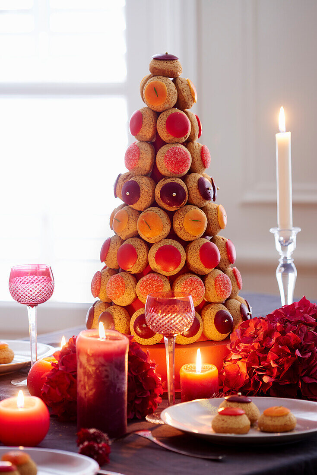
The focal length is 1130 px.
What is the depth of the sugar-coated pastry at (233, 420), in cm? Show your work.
Edges: (211, 421), (250, 421)
Actual size ≈ 5.1 cm
Size in pixels = 250 − 211 = 39 px
Distance = focal length × actual size ÷ size in pixels = 1130 × 5.1 ÷ 39 = 147.8 cm
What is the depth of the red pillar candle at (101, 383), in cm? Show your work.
Edges: (110, 329), (110, 437)
Actual size ≈ 14.4 cm
Size in pixels = 437 − 329 = 108 px
Distance = focal length × actual size ÷ size in pixels = 1130 × 14.4 ÷ 108 = 150.7 cm
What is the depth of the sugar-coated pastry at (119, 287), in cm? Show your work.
Edges: (122, 272), (122, 306)
Actual size ≈ 5.4 cm
Size in pixels = 306 − 272 = 34 px
Distance = focal length × actual size ÷ size in pixels = 1130 × 5.4 ÷ 34 = 179.5 cm
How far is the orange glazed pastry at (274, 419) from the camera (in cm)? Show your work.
Edges: (257, 421), (296, 420)
Actual size ≈ 5.2 cm
Size in pixels = √((296 − 257)² + (421 − 420)²) = 39 px
Distance = focal length × actual size ÷ size in pixels = 1130 × 5.2 ÷ 39 = 150.7 cm
